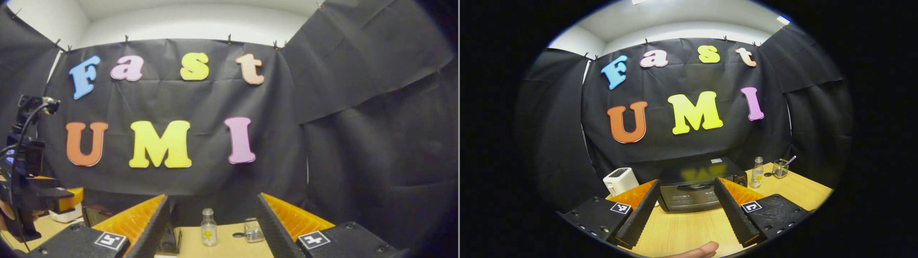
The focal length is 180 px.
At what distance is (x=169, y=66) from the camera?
104.6 centimetres

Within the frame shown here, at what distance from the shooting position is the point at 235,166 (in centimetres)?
95.3

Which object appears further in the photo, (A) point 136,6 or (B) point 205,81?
(A) point 136,6

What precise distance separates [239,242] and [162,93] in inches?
39.12

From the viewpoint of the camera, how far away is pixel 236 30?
1812 mm

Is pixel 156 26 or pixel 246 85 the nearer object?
pixel 246 85

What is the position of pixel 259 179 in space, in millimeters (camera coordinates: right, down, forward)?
(188, 338, 966)

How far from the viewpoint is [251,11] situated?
6.676 ft

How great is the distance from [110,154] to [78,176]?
0.296 meters

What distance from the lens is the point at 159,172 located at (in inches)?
33.64

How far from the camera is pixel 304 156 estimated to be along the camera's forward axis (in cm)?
102.0

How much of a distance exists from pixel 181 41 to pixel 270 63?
2.308 feet

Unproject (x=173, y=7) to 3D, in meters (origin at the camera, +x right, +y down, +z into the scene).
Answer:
(-0.742, -2.015, 1.821)

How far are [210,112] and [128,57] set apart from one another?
0.755m

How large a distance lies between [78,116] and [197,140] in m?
0.804

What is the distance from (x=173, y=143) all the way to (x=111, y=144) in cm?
37.2

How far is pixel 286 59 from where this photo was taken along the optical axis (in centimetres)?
122.4

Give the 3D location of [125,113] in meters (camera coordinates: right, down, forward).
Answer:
(-0.619, -0.110, 0.891)

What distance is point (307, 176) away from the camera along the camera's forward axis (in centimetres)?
98.5

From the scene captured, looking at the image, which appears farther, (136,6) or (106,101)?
(136,6)

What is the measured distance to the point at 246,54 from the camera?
1.210m
